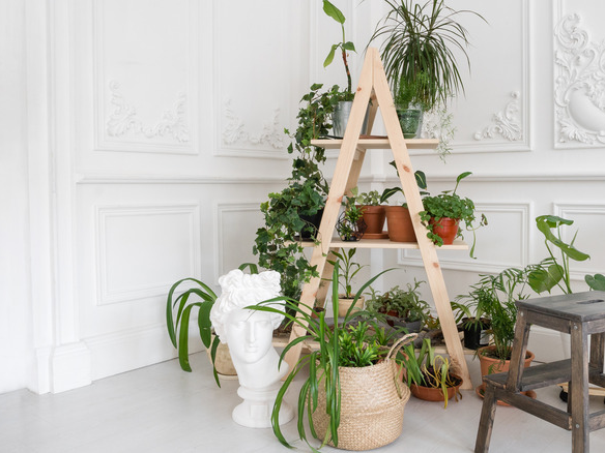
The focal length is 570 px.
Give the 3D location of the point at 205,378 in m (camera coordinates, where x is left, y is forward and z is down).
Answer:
(0.46, 2.75, 0.73)

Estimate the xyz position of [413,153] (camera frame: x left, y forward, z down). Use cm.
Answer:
(-64, 325, -42)

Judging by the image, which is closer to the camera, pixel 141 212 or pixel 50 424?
pixel 50 424

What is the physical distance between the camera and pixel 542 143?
283 centimetres

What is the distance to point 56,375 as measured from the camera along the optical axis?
8.38ft

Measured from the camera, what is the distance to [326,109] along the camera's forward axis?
102 inches

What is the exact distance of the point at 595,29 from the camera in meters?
2.65

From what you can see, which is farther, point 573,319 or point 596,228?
point 596,228

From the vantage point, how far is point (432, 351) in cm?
239

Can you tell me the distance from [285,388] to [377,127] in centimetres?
194

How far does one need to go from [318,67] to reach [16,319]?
7.19 feet

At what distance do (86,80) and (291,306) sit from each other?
144 centimetres

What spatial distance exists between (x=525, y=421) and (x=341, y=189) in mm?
1162

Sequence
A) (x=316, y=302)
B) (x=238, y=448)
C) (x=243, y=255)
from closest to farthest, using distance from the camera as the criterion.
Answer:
(x=238, y=448) → (x=316, y=302) → (x=243, y=255)

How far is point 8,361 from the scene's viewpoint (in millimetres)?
2570

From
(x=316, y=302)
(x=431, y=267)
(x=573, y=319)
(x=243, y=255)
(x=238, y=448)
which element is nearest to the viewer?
(x=573, y=319)

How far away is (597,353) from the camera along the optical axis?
6.69 ft

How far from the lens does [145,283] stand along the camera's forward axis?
293 cm

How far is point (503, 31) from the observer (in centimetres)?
294

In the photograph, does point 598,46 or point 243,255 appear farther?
point 243,255

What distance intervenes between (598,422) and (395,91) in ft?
5.28

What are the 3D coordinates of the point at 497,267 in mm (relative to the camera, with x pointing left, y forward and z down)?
(-1031, 2991, 216)

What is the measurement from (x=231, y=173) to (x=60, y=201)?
1.02 meters
